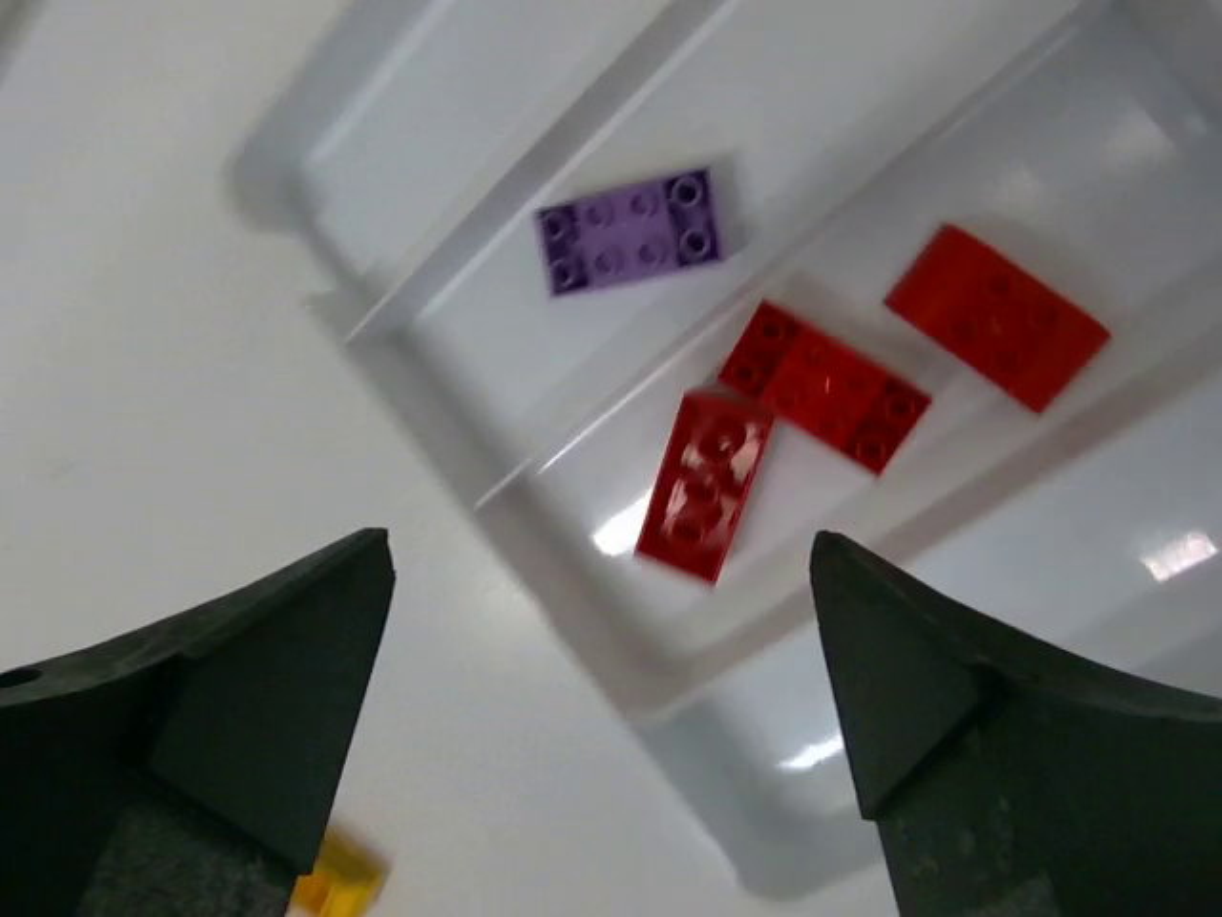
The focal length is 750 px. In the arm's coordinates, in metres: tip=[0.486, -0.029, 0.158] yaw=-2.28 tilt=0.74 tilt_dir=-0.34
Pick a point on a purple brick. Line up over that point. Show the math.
Purple brick: pixel (638, 230)
Spot straight below the gripper: (721, 447)
Error right in the picture ≈ -0.030 m
Error up in the picture ≈ 0.073 m
Picture right, in the arm's axes = (cos(yaw), sin(yaw)) = (cos(-2.28), sin(-2.28)) = (-0.651, -0.759)
Picture up, in the arm's axes = (-sin(yaw), cos(yaw)) = (0.759, -0.651)
Move = error right × picture right + error up × picture up = -0.030 × (-0.651, -0.759) + 0.073 × (0.759, -0.651) = (0.075, -0.025) m
Goal = tip + move = (0.486, -0.029) + (0.075, -0.025) = (0.561, -0.054) m
Distance to move = √(0.075² + (-0.025)²) = 0.079 m
Lined up before moving (within 0.02 m)? 0.079 ≥ 0.02, so no
